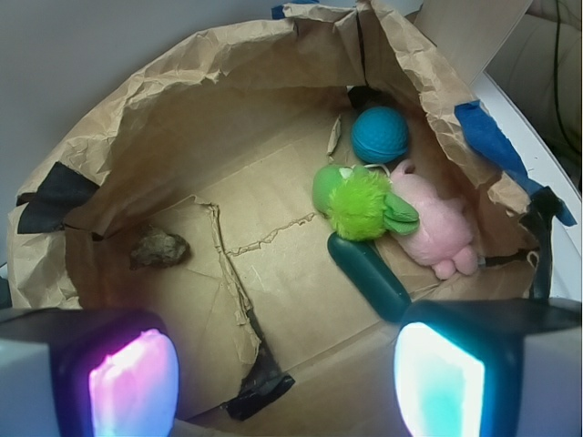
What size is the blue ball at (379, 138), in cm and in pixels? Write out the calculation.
Physical size ~ 3.9 cm
Edges: (379, 106), (379, 163)
Size in the image = 163 - 106 = 57 px
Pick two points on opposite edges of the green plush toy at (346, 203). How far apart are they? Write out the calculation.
Physical size ~ 6.4 cm
Edges: (313, 203), (406, 203)
Size in the image = 406 - 313 = 93 px
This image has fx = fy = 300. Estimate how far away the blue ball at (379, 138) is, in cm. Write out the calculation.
Distance = focal length * physical size / size in the image = 300 * 3.9 / 57 = 20.5 cm
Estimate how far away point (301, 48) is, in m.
0.169
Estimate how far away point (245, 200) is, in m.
0.239
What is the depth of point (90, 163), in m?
0.154
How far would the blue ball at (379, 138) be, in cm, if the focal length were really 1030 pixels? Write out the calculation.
Distance = focal length * physical size / size in the image = 1030 * 3.9 / 57 = 70.5 cm
